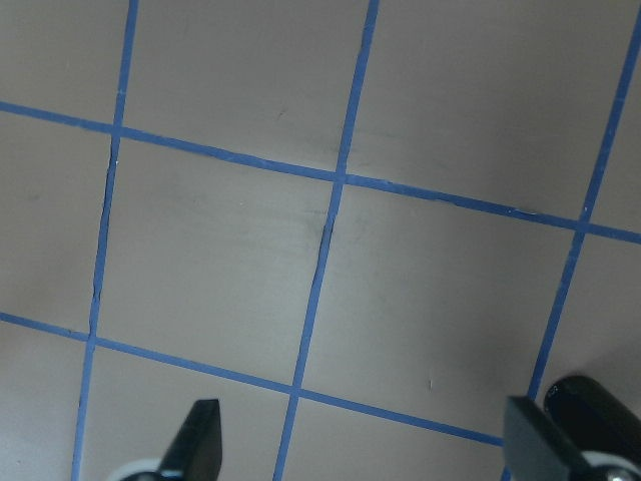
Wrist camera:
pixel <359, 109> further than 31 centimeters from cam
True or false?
True.

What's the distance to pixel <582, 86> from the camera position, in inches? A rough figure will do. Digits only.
17

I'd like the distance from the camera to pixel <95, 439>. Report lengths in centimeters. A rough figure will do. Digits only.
55

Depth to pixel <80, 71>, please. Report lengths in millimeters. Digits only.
485

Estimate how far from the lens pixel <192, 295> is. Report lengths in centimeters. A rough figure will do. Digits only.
51

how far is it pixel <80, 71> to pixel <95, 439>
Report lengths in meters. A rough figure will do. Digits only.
0.42

